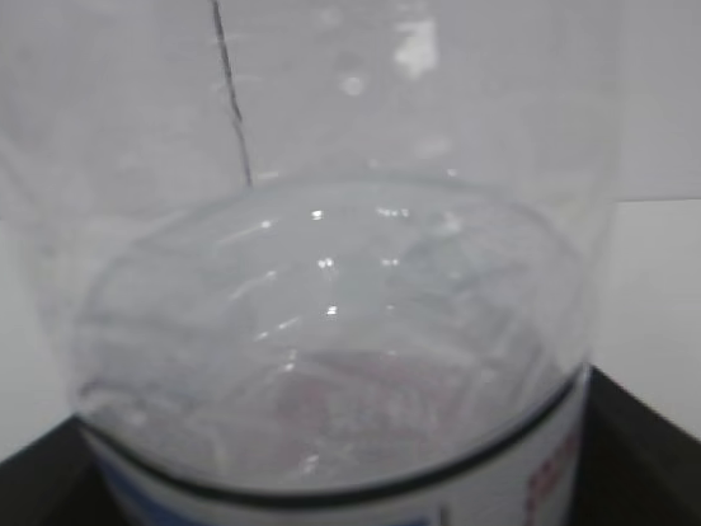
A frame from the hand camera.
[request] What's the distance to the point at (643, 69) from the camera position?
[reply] 29.6 centimeters
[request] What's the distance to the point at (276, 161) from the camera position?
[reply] 36.1 centimeters
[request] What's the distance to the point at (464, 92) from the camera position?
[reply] 32.0 centimeters
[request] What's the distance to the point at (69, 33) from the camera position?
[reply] 31.7 centimeters
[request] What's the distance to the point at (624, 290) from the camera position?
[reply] 27.1 centimeters
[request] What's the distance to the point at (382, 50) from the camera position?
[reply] 31.1 centimeters
